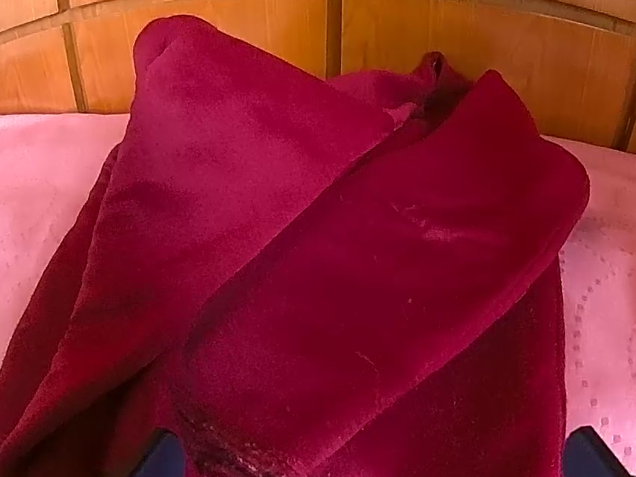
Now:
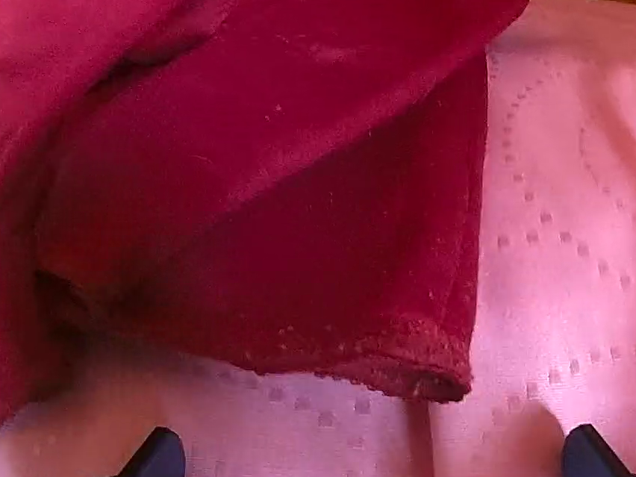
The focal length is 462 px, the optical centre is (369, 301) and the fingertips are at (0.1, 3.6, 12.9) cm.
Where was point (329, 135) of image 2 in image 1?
[457, 342]
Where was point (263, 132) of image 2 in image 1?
[403, 330]
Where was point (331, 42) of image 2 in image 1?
[439, 220]
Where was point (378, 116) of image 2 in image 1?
[489, 324]
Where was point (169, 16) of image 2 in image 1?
[324, 190]
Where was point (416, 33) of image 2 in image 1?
[507, 220]
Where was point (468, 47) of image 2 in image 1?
[553, 247]
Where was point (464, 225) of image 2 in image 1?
[562, 439]
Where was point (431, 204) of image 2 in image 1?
[540, 421]
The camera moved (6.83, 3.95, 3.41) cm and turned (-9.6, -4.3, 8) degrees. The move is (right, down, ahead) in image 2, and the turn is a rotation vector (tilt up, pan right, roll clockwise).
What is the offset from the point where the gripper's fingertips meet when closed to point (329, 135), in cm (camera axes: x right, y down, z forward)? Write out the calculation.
Match in image 1: (457, 342)
Lens distortion: small
Without the rotation = (457, 342) rotated by (9.6, 4.3, -8) degrees = (493, 249)
Disparity in x = 493 - 329 = 164 px
Pixels from centre = 493 - 369 = 124 px
Depth = (focal length × move right - pixels from centre × move ahead) / disparity = (462 × 6.83 - 124 × 3.41) / 164 = (3155.46 - 422.84) / 164 = 2732.62 / 164 = 16.7 cm
Right of the camera ≈ -1.5 cm
Down from the camera ≈ -6.3 cm
From the fingertips = (right, down, depth) - fingertips = (-1.5, -6.3, 16.7) - (0.1, 3.6, 12.9) = (-1.6, -9.9, 3.8) cm
Between the fingers? no
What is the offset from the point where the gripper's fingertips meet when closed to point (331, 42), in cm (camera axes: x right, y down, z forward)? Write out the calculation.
Match in image 1: (439, 220)
Lens distortion: significant, but it mostly cancels in the depth
Without the rotation = (439, 220) rotated by (9.6, 4.3, -8) degrees = (461, 123)
Disparity in x = 461 - 331 = 130 px
Pixels from centre = 461 - 369 = 92 px
Depth = (focal length × move right - pixels from centre × move ahead) / disparity = (462 × 6.83 - 92 × 3.41) / 130 = (3155.46 - 313.72) / 130 = 2841.74 / 130 = 21.9 cm
Right of the camera ≈ -2.0 cm
Down from the camera ≈ -13.8 cm
From the fingertips = (right, down, depth) - fingertips = (-2.0, -13.8, 21.9) - (0.1, 3.6, 12.9) = (-2.1, -17.4, 9.0) cm
Between the fingers? no
